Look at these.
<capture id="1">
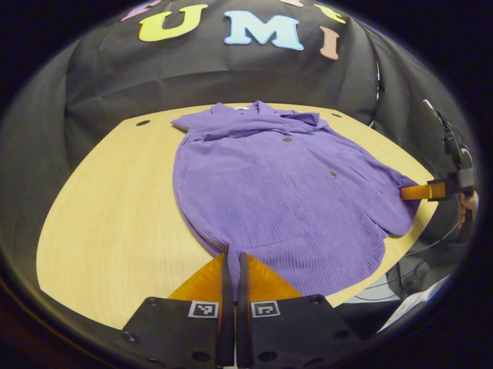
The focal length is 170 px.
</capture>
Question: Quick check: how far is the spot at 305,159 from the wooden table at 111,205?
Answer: 0.376 meters

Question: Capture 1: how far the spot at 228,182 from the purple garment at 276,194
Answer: 0.076 meters

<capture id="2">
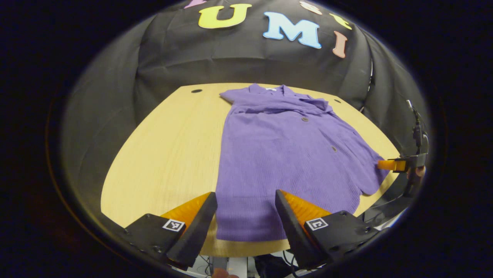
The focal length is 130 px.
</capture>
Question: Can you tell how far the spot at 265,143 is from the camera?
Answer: 0.287 meters

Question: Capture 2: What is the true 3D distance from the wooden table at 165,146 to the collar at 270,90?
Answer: 0.586 meters

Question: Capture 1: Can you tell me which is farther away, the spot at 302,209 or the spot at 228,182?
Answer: the spot at 228,182

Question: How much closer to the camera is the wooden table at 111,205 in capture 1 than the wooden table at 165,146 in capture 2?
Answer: 0.063 meters

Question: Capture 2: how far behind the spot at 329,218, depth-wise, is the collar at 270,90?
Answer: 0.547 meters

